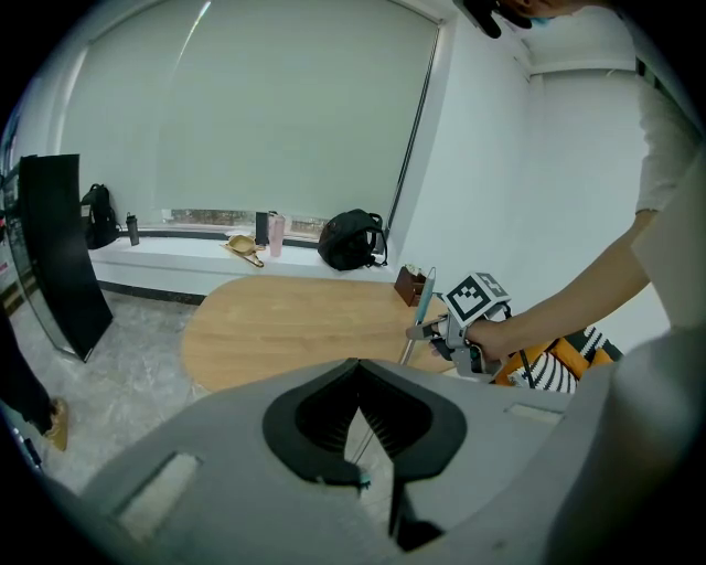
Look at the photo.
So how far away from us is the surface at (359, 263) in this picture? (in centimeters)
102.4 cm
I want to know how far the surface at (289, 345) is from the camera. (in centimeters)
39.0 cm
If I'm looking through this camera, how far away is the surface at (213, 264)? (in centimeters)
81.6 cm
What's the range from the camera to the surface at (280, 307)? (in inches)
19.9 in
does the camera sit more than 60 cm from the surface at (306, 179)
Yes
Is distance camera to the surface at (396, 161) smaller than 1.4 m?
Yes
